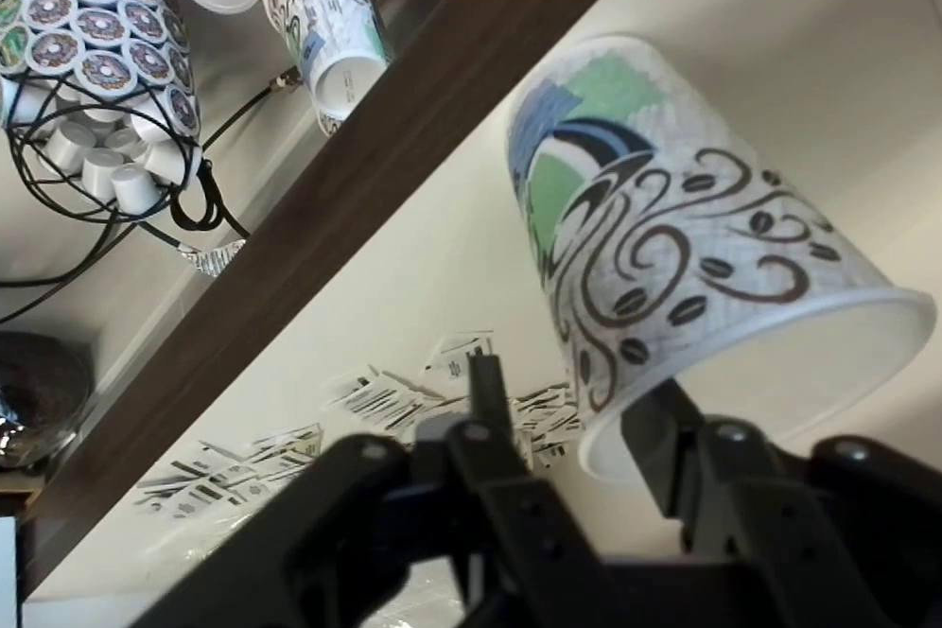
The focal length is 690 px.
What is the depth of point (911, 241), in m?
0.392
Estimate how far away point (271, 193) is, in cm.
93.0
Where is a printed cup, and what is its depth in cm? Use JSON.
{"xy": [707, 244], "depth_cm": 14.9}
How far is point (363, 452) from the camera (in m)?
0.119
